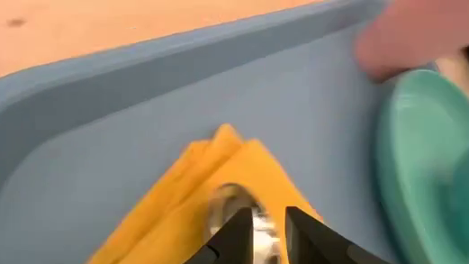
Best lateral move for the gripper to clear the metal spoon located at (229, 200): right.
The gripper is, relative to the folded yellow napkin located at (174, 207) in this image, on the right.
